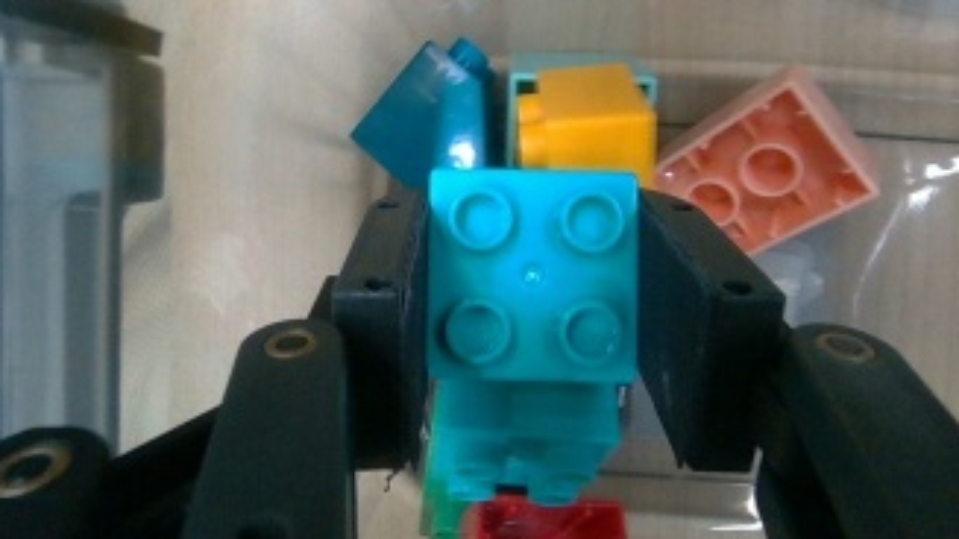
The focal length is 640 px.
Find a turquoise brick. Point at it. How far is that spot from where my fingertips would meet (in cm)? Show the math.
Where the fingertips would meet: at (515, 250), depth: about 11.2 cm
Turquoise brick: at (532, 238), depth: about 10.0 cm
Ahead = object depth - fingertip depth = 10.0 - 11.2 = -1.2 cm
Right of the fingertips: about 0.2 cm
Down from the fingertips: about -0.2 cm
Total distance = sqrt(ahead^2 + right^2 + down^2) = sqrt((-1.2)^2 + 0.2^2 + (-0.2)^2) = 1.2 cm
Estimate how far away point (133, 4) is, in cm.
18.0
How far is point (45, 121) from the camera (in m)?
0.06
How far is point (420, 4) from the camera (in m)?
0.18
